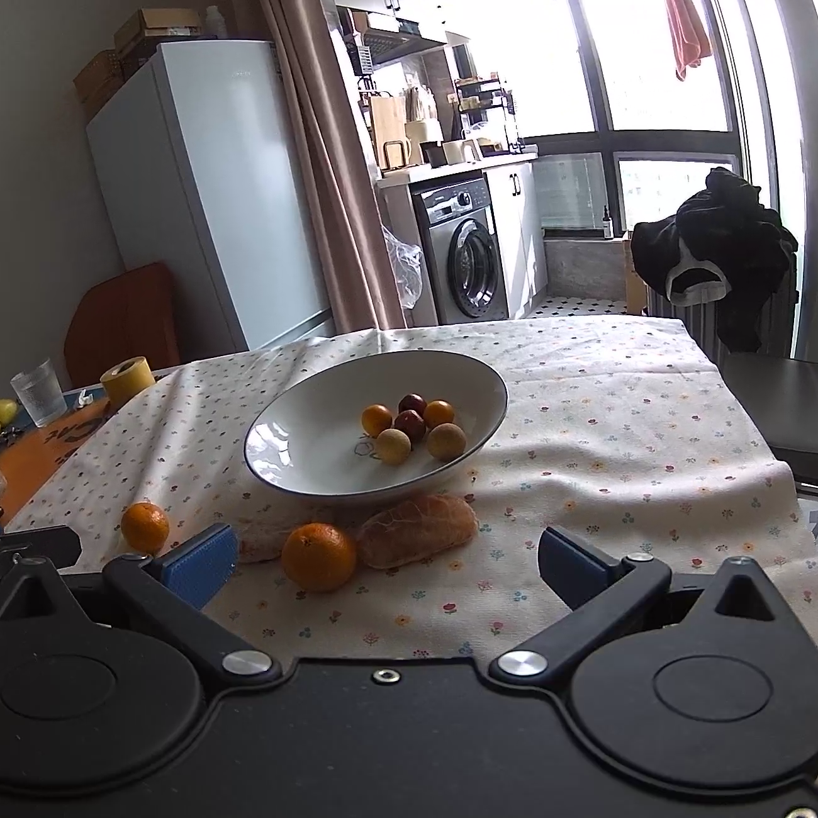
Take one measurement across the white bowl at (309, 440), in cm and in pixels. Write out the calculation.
Real size ~ 20.0 cm
Opposite edges: (244, 452), (507, 403)
Size in the image = sqrt((507 - 244)**2 + (452 - 403)**2) = 268 px
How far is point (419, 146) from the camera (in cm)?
195.1
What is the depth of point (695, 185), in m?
1.98
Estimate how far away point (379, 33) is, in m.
1.47
